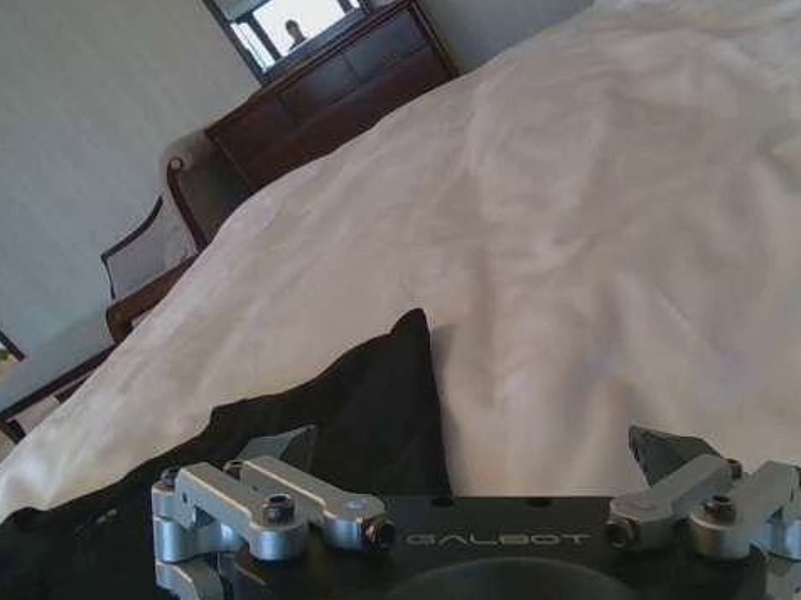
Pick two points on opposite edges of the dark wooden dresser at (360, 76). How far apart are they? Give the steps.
Physical size ≈ 113.5 cm
Edges: (228, 158), (433, 32)
Apparent size = √((433 - 228)² + (158 - 32)²) = 241 px
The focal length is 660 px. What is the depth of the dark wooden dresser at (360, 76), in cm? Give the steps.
Depth = focal length × physical size / apparent size = 660 × 113.5 / 241 = 310.8 cm
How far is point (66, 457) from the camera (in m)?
0.630
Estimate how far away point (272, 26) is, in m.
3.336
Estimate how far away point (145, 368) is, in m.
0.701
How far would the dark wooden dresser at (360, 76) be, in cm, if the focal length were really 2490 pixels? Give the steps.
Depth = focal length × physical size / apparent size = 2490 × 113.5 / 241 = 1172.7 cm
